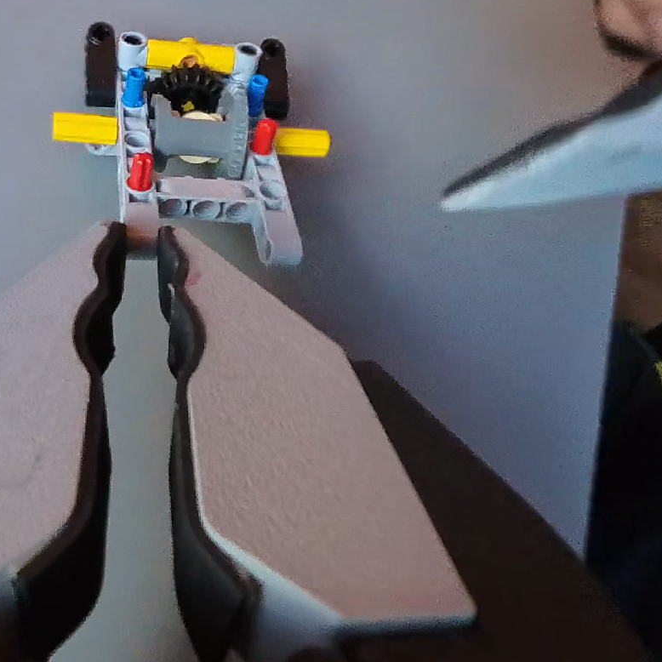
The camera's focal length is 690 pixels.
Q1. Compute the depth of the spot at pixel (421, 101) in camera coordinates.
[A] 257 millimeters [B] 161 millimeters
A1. A

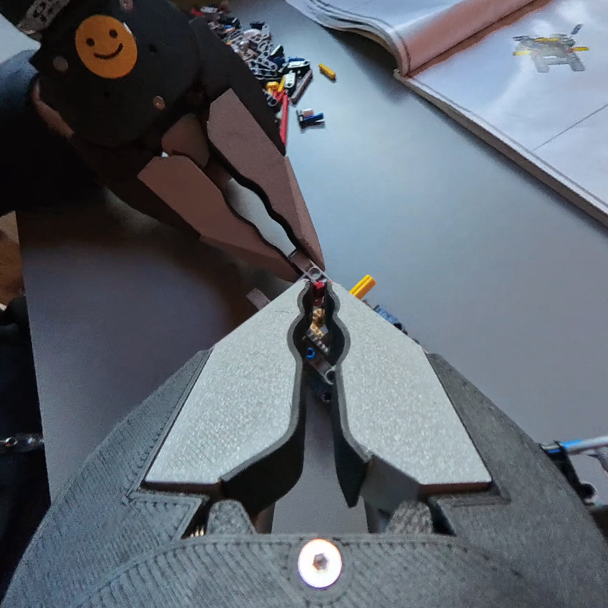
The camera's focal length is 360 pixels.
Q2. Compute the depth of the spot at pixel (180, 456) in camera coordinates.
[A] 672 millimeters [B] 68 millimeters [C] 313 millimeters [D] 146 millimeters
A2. B

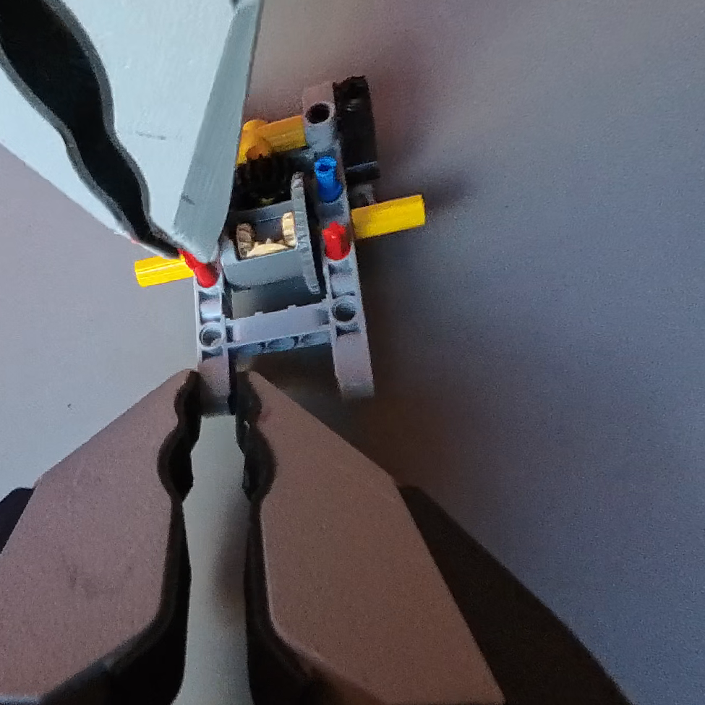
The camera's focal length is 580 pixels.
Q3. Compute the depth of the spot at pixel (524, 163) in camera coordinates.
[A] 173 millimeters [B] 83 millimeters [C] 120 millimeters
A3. A

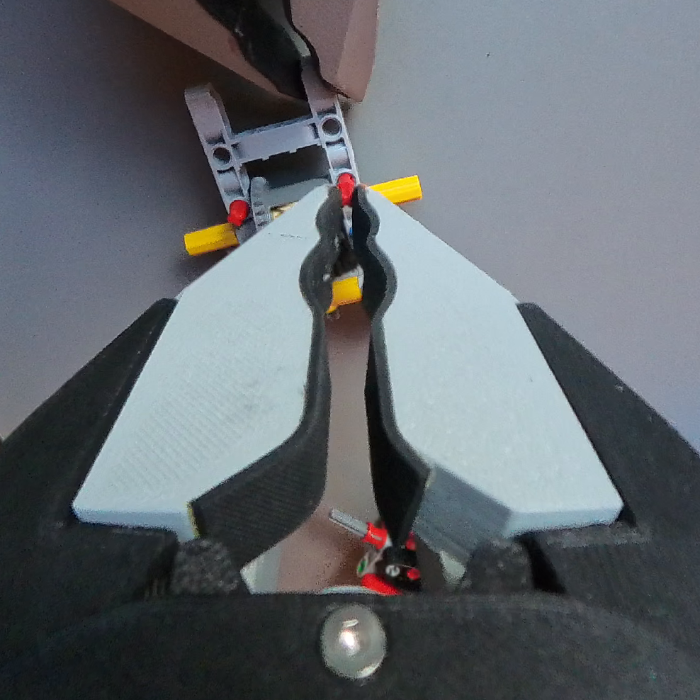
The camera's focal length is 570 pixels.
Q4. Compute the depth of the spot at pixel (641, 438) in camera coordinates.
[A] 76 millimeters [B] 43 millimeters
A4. A

